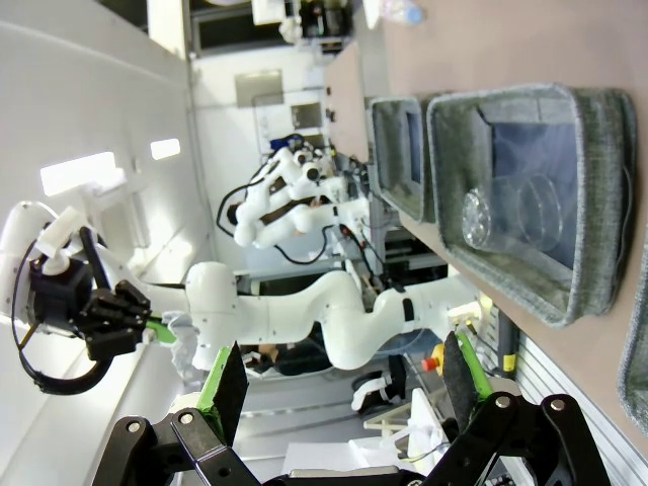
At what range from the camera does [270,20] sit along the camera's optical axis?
163.25 inches

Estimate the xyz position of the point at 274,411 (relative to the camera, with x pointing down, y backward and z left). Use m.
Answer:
(1.645, -3.532, 0.496)

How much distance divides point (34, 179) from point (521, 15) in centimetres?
235.5

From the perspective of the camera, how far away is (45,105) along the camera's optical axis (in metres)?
1.754

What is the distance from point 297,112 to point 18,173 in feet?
15.462

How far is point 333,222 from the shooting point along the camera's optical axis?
6.580 ft

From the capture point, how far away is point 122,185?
112.86 inches

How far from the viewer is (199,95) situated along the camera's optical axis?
535.0 centimetres

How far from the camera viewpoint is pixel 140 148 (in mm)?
3335

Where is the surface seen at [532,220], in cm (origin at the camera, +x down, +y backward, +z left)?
(-3.7, -41.3, -25.9)

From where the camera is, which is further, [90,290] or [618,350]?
[90,290]

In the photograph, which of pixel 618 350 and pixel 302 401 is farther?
pixel 302 401

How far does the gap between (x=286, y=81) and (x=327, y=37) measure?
1.183 meters

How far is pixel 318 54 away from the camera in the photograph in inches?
218.36

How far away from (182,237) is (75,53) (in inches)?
103.87

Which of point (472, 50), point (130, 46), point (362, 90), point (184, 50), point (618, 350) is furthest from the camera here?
point (184, 50)

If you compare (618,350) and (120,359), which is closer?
(618,350)

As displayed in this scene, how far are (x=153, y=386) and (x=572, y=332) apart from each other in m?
3.217

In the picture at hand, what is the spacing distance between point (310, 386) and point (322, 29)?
456.1 centimetres

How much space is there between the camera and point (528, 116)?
0.375 m

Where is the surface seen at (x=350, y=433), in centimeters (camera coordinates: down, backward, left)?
(175.7, -326.2, -25.9)

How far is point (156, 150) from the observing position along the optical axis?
379.9cm

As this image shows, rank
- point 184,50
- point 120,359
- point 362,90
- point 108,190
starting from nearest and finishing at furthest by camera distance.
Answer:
point 362,90, point 120,359, point 108,190, point 184,50
